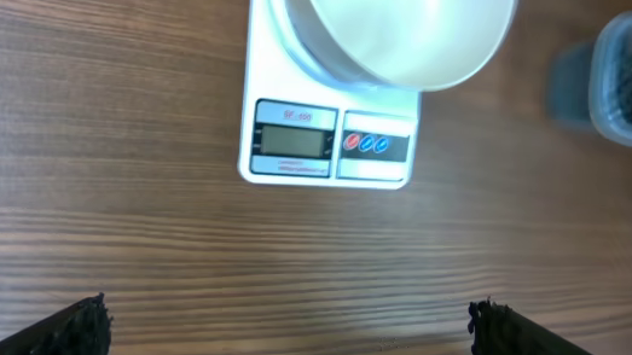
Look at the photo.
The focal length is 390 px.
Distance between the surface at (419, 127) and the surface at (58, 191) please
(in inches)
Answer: About 11.8 inches
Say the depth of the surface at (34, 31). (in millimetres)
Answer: About 239 millimetres
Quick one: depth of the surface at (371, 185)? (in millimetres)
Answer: About 334 millimetres
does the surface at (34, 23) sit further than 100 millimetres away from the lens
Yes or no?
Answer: Yes
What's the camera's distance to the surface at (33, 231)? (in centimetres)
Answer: About 24.4 centimetres
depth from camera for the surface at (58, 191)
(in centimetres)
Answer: About 24.9 centimetres
